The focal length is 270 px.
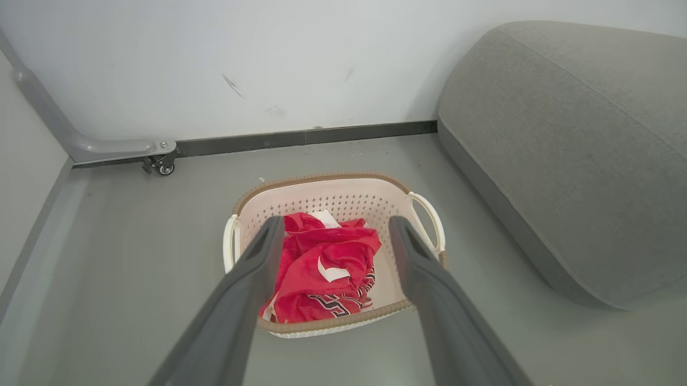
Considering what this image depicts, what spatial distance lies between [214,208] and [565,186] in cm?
63.3

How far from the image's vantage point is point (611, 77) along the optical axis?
14.53 inches

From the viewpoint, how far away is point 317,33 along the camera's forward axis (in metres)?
0.514

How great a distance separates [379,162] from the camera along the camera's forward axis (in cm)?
71.0

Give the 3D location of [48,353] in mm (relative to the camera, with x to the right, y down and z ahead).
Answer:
(-434, 237, 363)

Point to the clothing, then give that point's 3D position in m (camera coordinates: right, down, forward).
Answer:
(321,269), at (-0.031, 0.108, 0.374)

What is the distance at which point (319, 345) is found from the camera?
1.383 feet

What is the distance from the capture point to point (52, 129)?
0.452m

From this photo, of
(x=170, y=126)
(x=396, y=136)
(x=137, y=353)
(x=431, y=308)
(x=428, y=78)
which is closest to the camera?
(x=431, y=308)

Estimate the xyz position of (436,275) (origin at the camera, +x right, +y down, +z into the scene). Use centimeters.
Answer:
(2.6, 2.3, 7.5)

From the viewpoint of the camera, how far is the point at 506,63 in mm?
480

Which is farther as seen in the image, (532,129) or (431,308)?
(532,129)

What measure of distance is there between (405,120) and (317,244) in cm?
49.6

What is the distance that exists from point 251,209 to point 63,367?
349 millimetres

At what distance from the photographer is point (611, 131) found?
349mm

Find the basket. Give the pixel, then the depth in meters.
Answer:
[321, 178], 0.436 meters

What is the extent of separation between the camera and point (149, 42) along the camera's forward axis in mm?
445

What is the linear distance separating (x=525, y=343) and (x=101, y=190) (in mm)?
881

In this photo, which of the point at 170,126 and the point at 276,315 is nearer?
the point at 276,315
